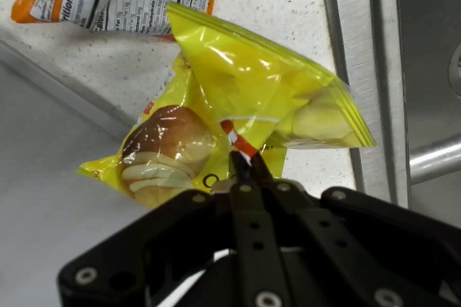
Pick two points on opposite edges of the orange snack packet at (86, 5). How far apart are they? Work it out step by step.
Physical size: about 11.9 cm
Edge pixels: (13, 5), (212, 5)
Size in the image = 212 - 13 = 199 px
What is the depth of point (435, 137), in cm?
36.3
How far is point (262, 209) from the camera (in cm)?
10.7
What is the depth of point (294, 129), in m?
0.159
